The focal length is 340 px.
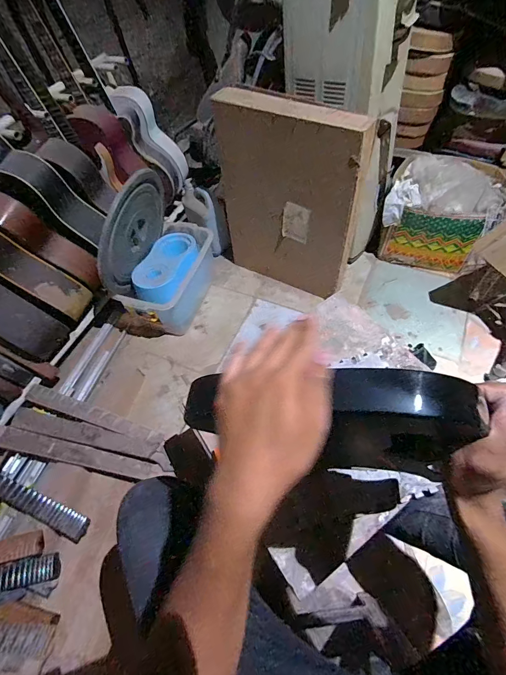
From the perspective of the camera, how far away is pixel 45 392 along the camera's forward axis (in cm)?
119.5

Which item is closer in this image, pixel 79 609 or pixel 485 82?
pixel 79 609

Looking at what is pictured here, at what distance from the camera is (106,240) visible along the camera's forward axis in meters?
1.065

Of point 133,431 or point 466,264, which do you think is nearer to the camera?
point 133,431

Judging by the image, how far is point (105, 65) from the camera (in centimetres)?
126.1

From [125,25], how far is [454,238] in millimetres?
1683

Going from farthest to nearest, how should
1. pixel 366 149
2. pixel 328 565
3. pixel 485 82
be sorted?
pixel 485 82, pixel 366 149, pixel 328 565

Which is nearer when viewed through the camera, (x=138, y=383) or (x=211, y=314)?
(x=138, y=383)

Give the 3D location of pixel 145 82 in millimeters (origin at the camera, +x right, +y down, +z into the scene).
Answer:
(-546, -1301, 1699)

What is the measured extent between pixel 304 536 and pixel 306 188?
0.940 metres

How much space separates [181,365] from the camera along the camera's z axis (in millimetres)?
1308

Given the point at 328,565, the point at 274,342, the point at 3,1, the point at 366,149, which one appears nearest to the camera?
the point at 274,342

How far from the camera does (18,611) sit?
2.889 feet

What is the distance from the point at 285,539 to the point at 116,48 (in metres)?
1.865

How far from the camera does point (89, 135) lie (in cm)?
119.2

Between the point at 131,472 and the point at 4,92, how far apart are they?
1250 mm

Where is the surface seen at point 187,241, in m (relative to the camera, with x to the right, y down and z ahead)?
(-0.264, -0.389, 1.365)

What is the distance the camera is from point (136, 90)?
1.316 meters

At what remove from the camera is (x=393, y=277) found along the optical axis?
1.450 m

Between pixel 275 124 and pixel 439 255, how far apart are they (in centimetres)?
82.7

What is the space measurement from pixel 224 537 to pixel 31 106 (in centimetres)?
141.2

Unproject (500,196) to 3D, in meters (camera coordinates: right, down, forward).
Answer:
(0.887, -0.506, 1.212)

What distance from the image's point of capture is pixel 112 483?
1.065m
